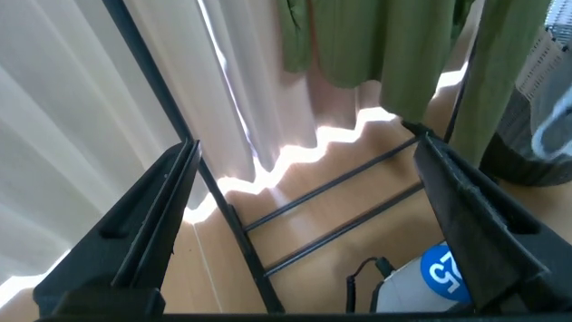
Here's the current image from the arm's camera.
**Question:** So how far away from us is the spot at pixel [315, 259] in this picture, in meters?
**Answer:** 0.850

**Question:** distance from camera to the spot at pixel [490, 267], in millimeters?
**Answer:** 105

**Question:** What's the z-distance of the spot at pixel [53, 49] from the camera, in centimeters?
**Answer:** 55.8

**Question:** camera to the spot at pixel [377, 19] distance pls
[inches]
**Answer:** 21.3

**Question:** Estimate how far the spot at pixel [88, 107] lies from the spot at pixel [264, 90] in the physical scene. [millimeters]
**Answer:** 428

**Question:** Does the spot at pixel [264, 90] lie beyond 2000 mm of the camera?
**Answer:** no

